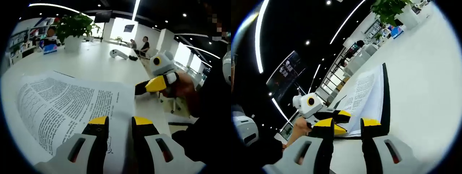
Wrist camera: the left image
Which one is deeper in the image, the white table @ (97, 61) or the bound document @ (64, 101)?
white table

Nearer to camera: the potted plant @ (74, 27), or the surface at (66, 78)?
surface at (66, 78)

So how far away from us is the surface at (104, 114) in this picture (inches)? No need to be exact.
5

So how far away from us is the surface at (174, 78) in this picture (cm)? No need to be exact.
14

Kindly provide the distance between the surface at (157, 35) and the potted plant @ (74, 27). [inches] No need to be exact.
220

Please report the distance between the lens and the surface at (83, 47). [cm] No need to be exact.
67

